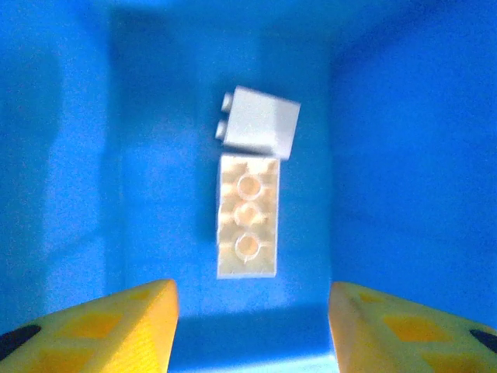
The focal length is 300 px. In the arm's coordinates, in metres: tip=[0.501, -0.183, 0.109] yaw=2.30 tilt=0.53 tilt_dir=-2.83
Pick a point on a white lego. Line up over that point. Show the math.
White lego: pixel (261, 123)
Going straight down, the gripper lands at: (223, 251)
Error right in the image ≈ 0.022 m
Error up in the image ≈ 0.069 m
Image right, in the arm's axes = (cos(yaw), sin(yaw)) = (cos(2.30), sin(2.30)) = (-0.666, 0.746)
Image up, in the arm's axes = (-sin(yaw), cos(yaw)) = (-0.746, -0.666)
Move = error right × image right + error up × image up = 0.022 × (-0.666, 0.746) + 0.069 × (-0.746, -0.666) = (-0.066, -0.030) m
New position = tip + move = (0.501, -0.183) + (-0.066, -0.030) = (0.435, -0.213) m
Length of the move = √((-0.066)² + (-0.030)²) = 0.072 m
Lined up before moving (within 0.02 m)? 0.072 ≥ 0.02, so no
